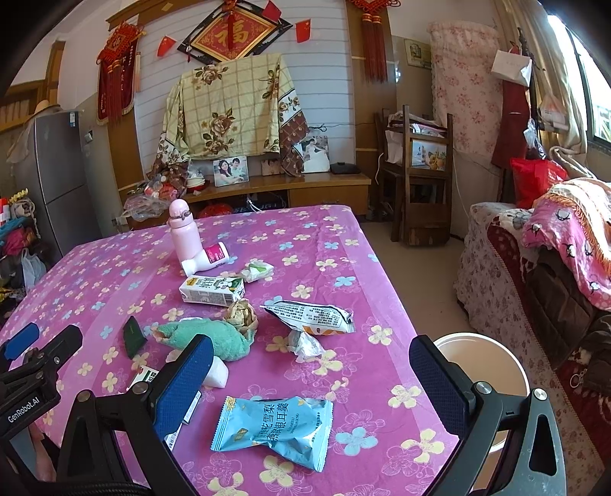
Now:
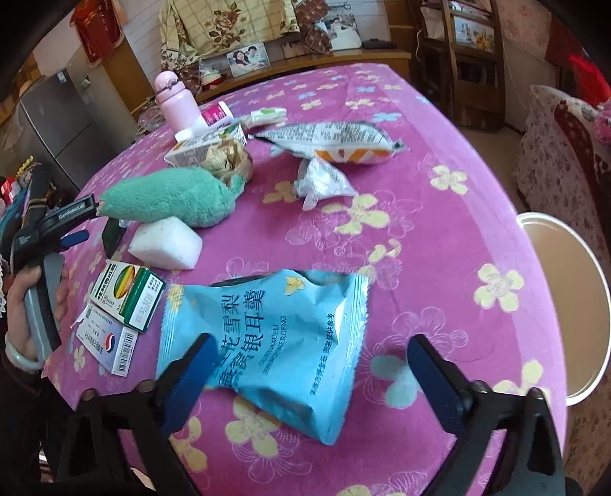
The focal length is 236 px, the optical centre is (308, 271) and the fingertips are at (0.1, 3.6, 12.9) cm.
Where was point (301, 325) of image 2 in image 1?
[305, 417]
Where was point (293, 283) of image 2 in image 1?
[301, 401]
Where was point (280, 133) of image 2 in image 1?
[282, 311]
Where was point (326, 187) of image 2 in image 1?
[310, 352]
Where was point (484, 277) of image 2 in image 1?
[395, 392]
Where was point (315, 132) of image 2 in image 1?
[303, 314]
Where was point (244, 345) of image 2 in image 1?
[275, 426]
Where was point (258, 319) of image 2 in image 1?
[284, 415]
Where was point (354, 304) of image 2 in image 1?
[327, 411]
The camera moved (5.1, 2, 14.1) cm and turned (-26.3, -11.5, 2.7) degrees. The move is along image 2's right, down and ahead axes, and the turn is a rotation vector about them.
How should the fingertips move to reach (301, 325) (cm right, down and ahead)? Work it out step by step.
Match in image 1: (305, 417)
Lens distortion: noticeable, but triangulation still works here
With the camera's turn undone = (305, 417) rotated by (26.3, 11.5, -2.7) degrees = (354, 294)
Disparity in x = 354 - 301 = 53 px
Pixels from centre = 354 - 308 = 46 px
Depth = (focal length * move right - pixels from centre * move ahead) / disparity = (236 * 5.1 - 46 * 14.1) / 53 = (1203.6 - 648.6) / 53 = 555 / 53 = 10.5 cm
Right of the camera = (x - centre x) * depth / focal length = (301 - 308) * 10.5 / 236 = -0.3 cm
Down from the camera = (y - centre y) * depth / focal length = (325 - 271) * 10.5 / 236 = 2.4 cm
Offset = (right, down, depth) - fingertips = (-0.3, 2.4, 10.5) - (0.1, 3.6, 12.9) = (-0.4, -1.2, -2.4) cm
If I closed now, would that point be between the fingertips? no
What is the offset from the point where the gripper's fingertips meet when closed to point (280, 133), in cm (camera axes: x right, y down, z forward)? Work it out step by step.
Match in image 1: (282, 311)
Lens distortion: too large to triangulate
Depth ≈ 16.8 cm
Right of the camera ≈ -2.2 cm
Down from the camera ≈ -11.2 cm
Offset = (right, down, depth) - fingertips = (-2.2, -11.2, 16.8) - (0.1, 3.6, 12.9) = (-2.3, -14.8, 3.9) cm
If I closed now, would that point be between the fingertips? no
